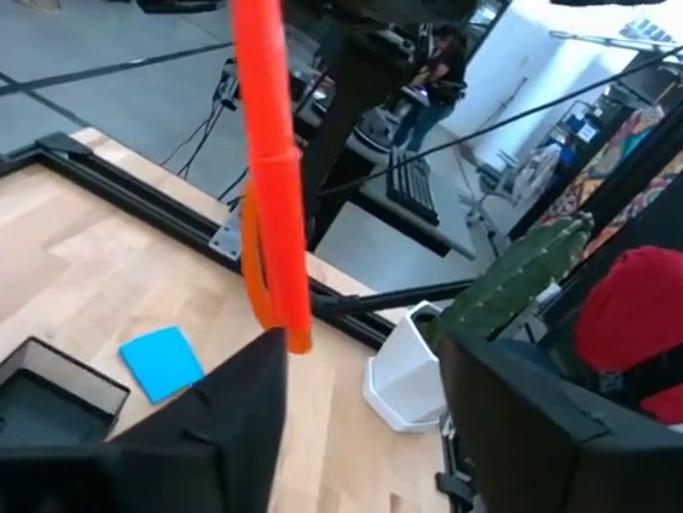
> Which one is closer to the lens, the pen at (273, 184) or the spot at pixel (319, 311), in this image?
the pen at (273, 184)
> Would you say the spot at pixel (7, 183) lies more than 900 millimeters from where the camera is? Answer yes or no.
no
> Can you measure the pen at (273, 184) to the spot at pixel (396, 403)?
575 millimeters
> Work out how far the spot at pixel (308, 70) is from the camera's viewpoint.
1178 millimeters
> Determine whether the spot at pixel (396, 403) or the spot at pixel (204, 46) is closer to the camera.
the spot at pixel (396, 403)
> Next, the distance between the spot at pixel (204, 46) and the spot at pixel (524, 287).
4897 millimeters
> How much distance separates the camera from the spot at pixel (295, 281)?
119 millimeters
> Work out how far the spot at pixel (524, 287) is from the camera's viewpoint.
553 millimeters
